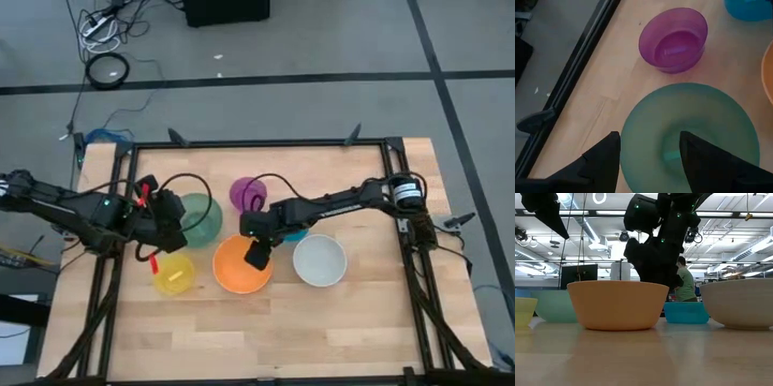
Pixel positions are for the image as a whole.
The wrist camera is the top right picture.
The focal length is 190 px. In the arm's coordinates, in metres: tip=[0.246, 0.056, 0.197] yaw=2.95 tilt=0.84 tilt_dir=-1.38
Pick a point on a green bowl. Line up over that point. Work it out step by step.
Green bowl: pixel (680, 111)
Spot straight below the gripper: (695, 171)
Error right in the picture ≈ -0.006 m
Error up in the picture ≈ 0.076 m
Picture right, in the arm's axes = (cos(yaw), sin(yaw)) = (cos(2.95), sin(2.95)) = (-0.982, 0.190)
Picture up, in the arm's axes = (-sin(yaw), cos(yaw)) = (-0.190, -0.982)
Move = error right * picture right + error up * picture up = -0.006 * (-0.982, 0.190) + 0.076 * (-0.190, -0.982) = (-0.009, -0.076) m
Target = tip + move = (0.246, 0.056) + (-0.009, -0.076) = (0.237, -0.020) m
Length of the move = sqrt((-0.009)^2 + (-0.076)^2) = 0.077 m
Lined up to begin with (within 0.02 m)? 0.077 >= 0.02, so no
